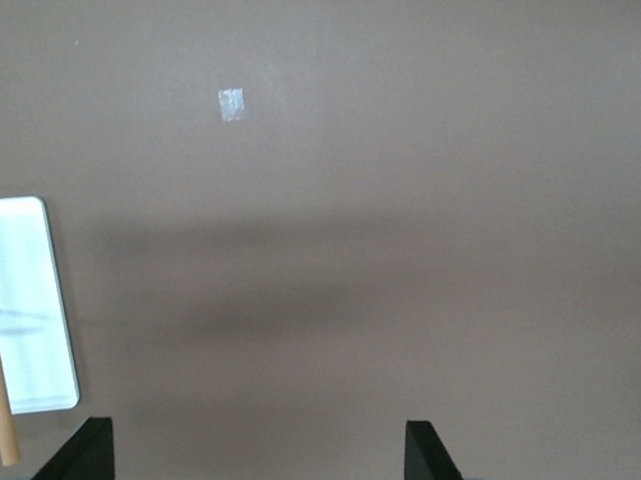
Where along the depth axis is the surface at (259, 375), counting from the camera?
Approx. 0.577 meters.
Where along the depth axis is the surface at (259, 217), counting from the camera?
Approx. 0.543 meters.
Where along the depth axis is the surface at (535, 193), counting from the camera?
Approx. 0.580 meters.
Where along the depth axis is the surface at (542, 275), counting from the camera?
Approx. 0.600 meters.
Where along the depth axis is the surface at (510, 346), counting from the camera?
Approx. 0.613 meters.
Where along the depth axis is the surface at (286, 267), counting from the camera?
Approx. 0.557 meters.
